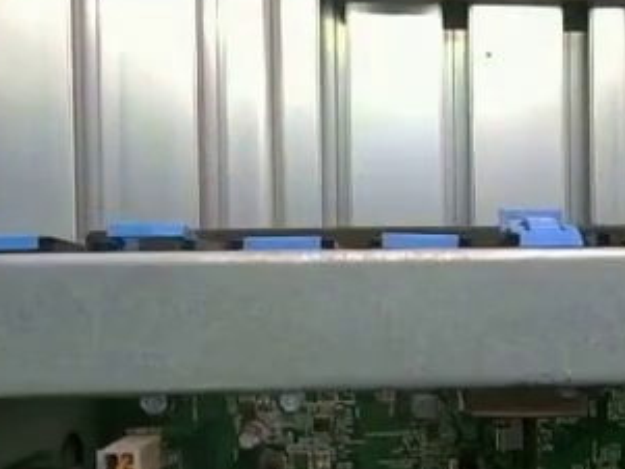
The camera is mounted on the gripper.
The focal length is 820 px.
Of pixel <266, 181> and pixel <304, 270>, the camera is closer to pixel <304, 270>.
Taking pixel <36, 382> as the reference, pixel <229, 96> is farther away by 0.175 metres.
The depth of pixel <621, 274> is 0.094 metres.
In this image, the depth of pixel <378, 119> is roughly 0.269 metres.
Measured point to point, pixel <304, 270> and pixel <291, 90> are 0.182 metres apart.
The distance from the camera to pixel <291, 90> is 0.273 metres.
